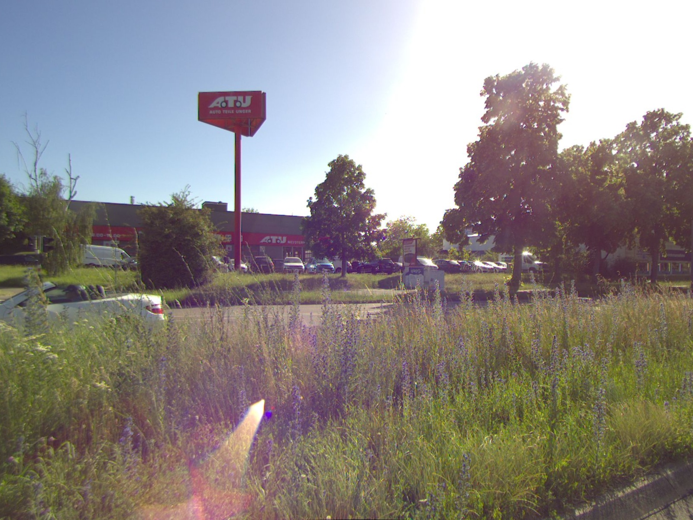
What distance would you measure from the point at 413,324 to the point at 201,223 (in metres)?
24.8

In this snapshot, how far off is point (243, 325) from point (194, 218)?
2420 centimetres

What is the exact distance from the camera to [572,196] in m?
31.7

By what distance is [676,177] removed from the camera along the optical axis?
128 feet

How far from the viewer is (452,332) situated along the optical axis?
211 inches

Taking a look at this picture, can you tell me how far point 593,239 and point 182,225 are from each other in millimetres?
33273

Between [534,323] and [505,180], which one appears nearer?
[534,323]

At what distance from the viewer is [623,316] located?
6966mm

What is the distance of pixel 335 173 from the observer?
110ft

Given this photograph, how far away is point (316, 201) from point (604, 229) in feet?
78.4

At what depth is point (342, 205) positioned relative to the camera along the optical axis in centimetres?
3179

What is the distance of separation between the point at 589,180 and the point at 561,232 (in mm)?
4598

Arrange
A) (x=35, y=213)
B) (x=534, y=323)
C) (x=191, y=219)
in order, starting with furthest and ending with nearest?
(x=35, y=213), (x=191, y=219), (x=534, y=323)

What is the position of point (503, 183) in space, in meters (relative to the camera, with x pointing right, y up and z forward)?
(10.98, 5.11, 29.47)

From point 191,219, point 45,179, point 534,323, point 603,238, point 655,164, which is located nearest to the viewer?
point 534,323

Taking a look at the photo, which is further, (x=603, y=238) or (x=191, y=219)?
(x=603, y=238)

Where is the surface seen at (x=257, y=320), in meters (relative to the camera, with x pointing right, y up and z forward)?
(-0.90, -0.59, 4.36)

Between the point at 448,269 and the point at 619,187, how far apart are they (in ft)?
50.4

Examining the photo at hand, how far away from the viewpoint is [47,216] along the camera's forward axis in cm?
2996

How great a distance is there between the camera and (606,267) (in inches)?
1936

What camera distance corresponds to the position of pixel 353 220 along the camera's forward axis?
3252cm

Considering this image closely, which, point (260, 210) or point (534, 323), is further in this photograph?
point (260, 210)

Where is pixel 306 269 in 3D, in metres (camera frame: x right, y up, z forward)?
(-3.23, -0.71, 34.20)
